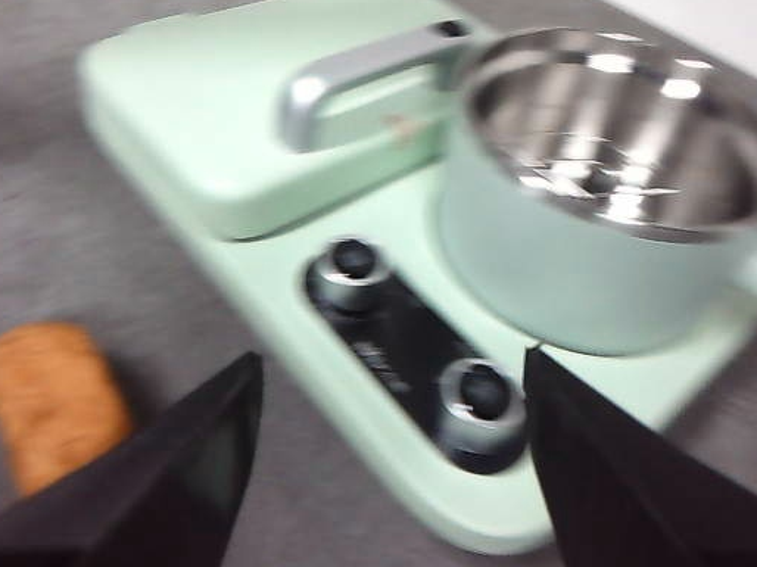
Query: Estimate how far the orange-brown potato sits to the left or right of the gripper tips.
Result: left 13.8 cm
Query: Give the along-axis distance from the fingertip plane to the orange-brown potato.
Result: 12.2 cm
